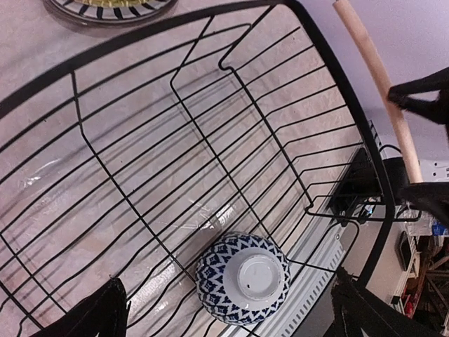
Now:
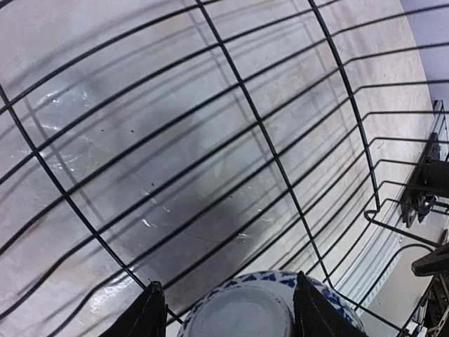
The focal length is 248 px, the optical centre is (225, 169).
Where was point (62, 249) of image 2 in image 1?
[82, 228]
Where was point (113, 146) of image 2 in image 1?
[111, 169]
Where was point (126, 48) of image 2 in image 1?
[116, 118]
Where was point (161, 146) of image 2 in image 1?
[137, 169]
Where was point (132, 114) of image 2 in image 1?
[121, 153]
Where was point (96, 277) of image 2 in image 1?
[100, 246]
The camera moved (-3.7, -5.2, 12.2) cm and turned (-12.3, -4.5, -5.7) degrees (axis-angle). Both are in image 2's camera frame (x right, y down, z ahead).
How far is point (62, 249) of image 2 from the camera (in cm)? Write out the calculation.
In image 1: (82, 228)
Lens distortion: too large to triangulate
Depth by eye ≈ 12.4 cm
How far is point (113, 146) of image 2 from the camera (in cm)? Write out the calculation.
In image 1: (111, 169)
Lens distortion: too large to triangulate
Depth by eye ≈ 13.4 cm
